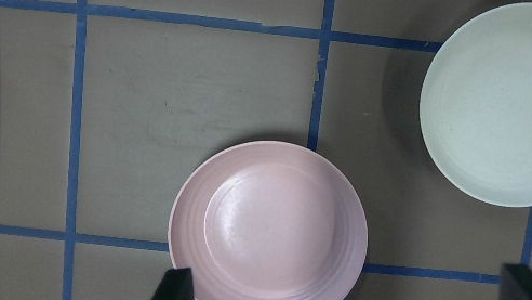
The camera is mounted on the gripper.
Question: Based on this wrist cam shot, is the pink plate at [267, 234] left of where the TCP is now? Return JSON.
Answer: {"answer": true}

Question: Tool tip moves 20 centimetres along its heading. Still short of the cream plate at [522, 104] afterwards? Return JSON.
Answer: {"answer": true}

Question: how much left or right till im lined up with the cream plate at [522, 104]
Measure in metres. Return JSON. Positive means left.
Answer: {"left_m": -0.206}

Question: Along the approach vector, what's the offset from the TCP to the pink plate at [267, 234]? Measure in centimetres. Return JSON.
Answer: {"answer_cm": 36.0}

